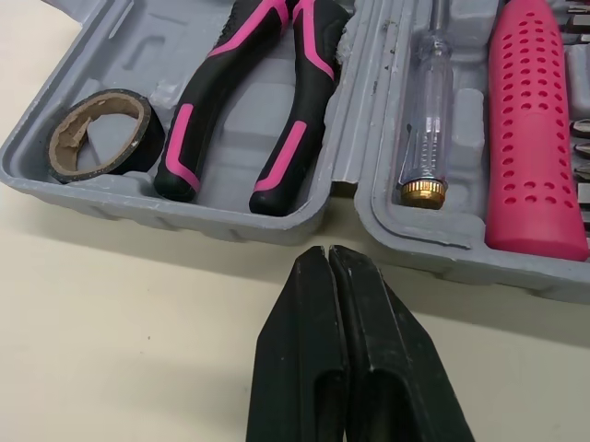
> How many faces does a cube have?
Six faces
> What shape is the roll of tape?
It is round, like a ring with a hole in the middle.
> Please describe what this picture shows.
A black gripper points toward an open grey tool case on a pale surface, with pliers, a roll of tape, a clear-handled tool and a pink handle among the items inside.
> Along the viewing direction, how far away is the surface at (94, 260)? (in inches) Round it. Use a full sentence.
In camera coordinates, the surface at (94, 260) has a depth of 5 inches.
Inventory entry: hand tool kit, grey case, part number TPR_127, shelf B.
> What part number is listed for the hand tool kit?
TPR_127
> How far from the tape roll located at (98, 133) is the surface at (103, 412)? (in inches) Round it. Use a full sentence.
The estimated distance from the tape roll located at (98, 133) to the surface at (103, 412) is 4 inches.
> Which is closest to the camera between the tape roll located at (98, 133) and the surface at (346, 292)? Use a full sentence.
The tape roll located at (98, 133) and the surface at (346, 292) differ in depth, and the closer of them is the surface at (346, 292).
